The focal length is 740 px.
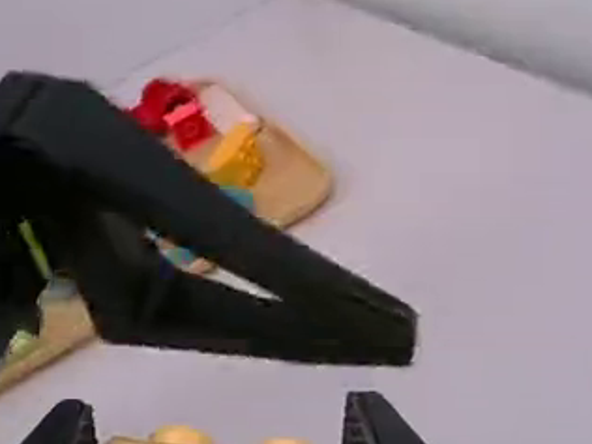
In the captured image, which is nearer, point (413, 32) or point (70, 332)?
point (70, 332)

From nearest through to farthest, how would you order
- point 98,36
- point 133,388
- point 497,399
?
point 497,399 < point 133,388 < point 98,36

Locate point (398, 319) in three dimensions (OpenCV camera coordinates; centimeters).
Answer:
(1.7, 1.7, 13.0)

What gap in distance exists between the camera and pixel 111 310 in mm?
163

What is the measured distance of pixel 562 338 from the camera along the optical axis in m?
0.381

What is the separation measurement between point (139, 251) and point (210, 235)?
0.033 metres

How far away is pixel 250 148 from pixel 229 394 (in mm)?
213

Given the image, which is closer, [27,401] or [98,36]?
[27,401]

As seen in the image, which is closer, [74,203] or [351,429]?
[351,429]

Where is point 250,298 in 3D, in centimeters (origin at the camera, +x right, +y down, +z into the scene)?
(-1.0, 1.5, 15.1)

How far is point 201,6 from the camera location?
0.823 meters

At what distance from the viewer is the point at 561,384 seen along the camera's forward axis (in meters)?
0.361

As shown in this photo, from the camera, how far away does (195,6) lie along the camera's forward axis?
82.1cm

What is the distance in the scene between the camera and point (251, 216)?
131 mm

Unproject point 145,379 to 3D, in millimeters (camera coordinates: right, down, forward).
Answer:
(-90, 93, 437)

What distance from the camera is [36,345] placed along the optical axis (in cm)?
47.9

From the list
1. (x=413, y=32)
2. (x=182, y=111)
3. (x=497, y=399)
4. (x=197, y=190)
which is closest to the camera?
(x=197, y=190)

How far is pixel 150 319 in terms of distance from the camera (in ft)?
0.530

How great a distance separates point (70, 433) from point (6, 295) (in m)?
0.072

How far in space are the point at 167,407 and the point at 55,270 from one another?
27.4 centimetres

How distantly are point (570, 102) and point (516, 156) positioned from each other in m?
0.069

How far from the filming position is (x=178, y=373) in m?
0.434

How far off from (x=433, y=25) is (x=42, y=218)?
621 millimetres
